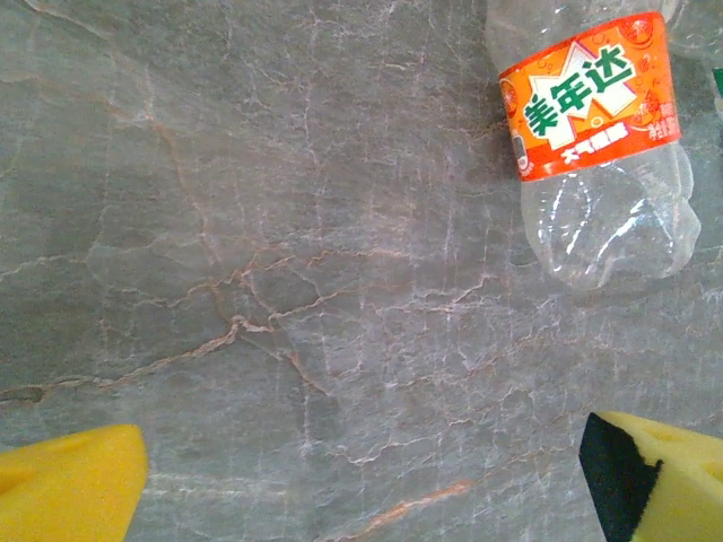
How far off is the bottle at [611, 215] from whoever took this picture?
The bottle at [611, 215] sits about 15.0 centimetres away.
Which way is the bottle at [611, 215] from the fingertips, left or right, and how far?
Around 8.4 centimetres right.
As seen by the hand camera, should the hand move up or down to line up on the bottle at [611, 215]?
Up in the wrist-cam view.
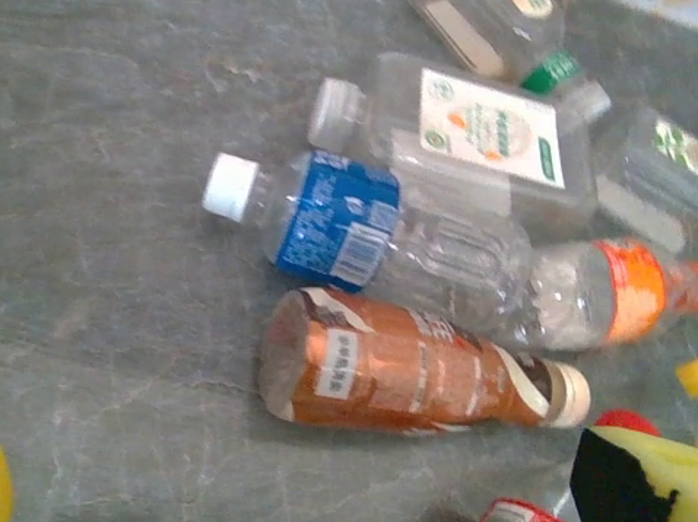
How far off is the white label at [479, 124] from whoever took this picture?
The white label at [479, 124] sits about 32.6 centimetres away.
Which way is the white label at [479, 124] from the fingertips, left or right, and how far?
Around 10.7 centimetres right.
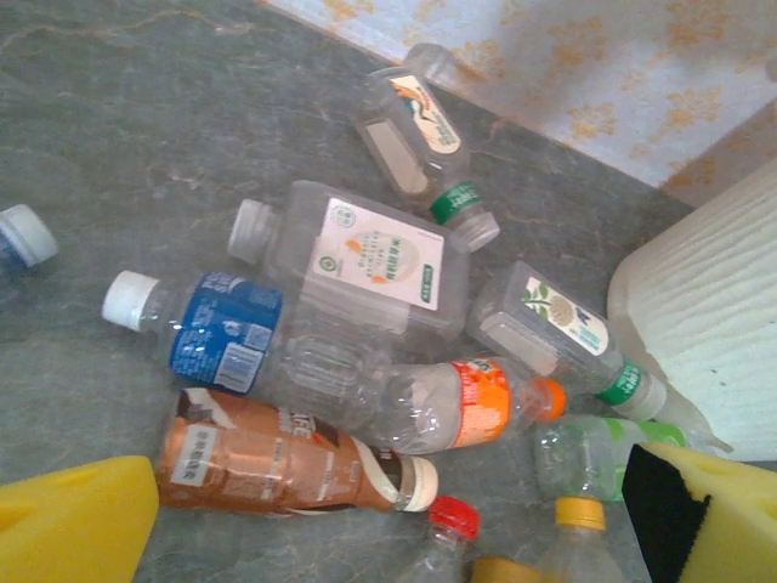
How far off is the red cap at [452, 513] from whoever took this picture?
The red cap at [452, 513] sits about 27.9 centimetres away.
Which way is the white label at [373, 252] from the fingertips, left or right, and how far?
Around 1.1 centimetres left.
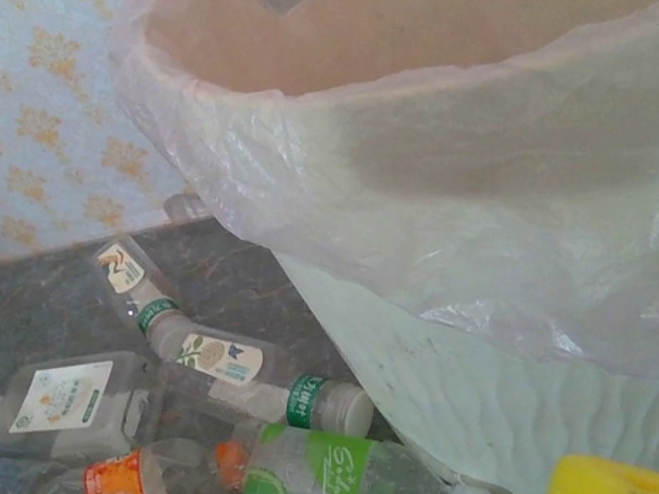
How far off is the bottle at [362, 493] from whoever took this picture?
The bottle at [362, 493] sits about 30.7 centimetres away.
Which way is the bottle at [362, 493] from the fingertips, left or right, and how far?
Around 5.2 centimetres right.
